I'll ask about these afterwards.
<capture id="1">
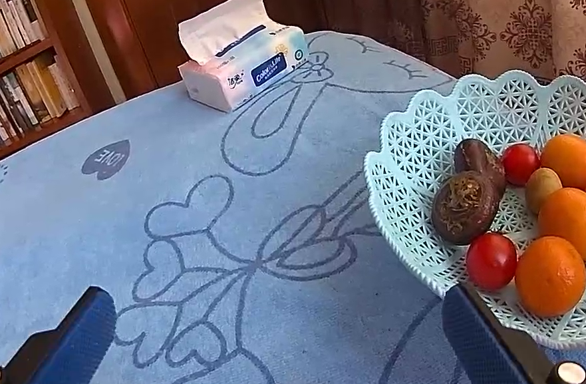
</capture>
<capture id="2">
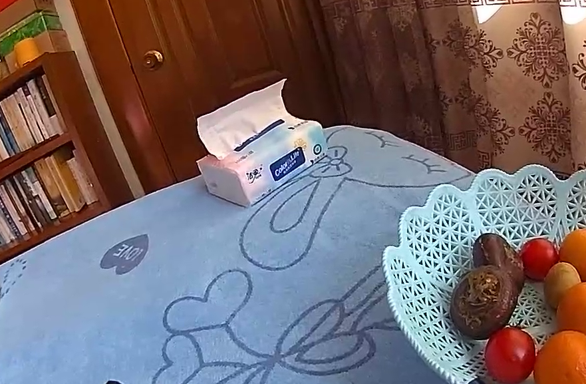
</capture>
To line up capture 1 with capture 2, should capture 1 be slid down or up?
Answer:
down
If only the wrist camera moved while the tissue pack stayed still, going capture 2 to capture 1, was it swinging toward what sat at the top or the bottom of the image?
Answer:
the bottom
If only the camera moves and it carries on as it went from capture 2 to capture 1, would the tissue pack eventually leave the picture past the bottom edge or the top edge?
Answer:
the top edge
